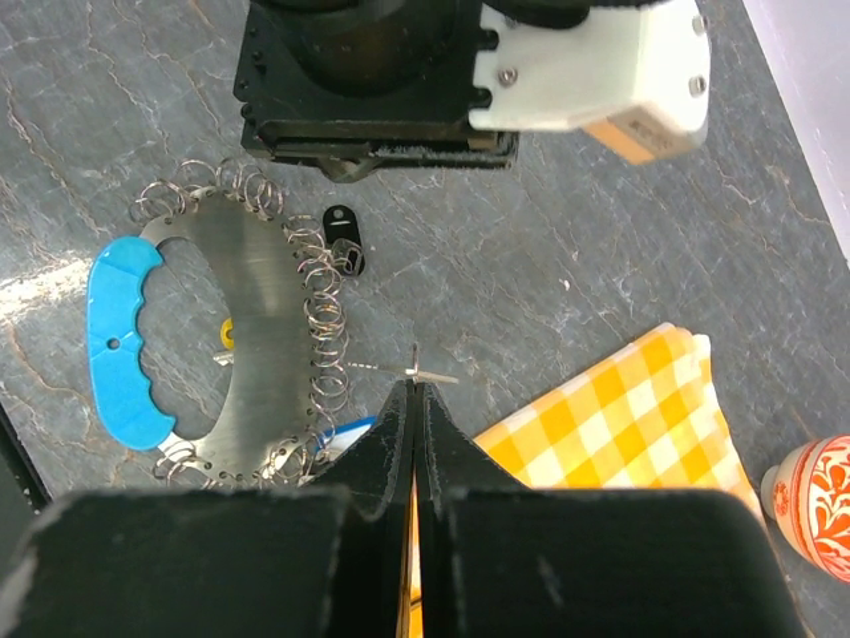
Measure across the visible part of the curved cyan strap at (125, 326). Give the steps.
Actual size ≈ 11.5 cm
Opposite edges: (119, 238), (135, 449)
Size in pixels = √((135 − 119)² + (449 − 238)²) = 212 px
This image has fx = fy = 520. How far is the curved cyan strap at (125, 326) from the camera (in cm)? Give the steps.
Distance from the camera = focal length × actual size ÷ size in pixels = 520 × 11.5 ÷ 212 = 28.2 cm
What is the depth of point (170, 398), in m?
0.29
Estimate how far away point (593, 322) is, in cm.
40.5
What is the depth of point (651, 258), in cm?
43.6
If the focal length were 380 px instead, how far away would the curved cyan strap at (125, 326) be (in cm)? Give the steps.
Distance from the camera = focal length × actual size ÷ size in pixels = 380 × 11.5 ÷ 212 = 20.6 cm
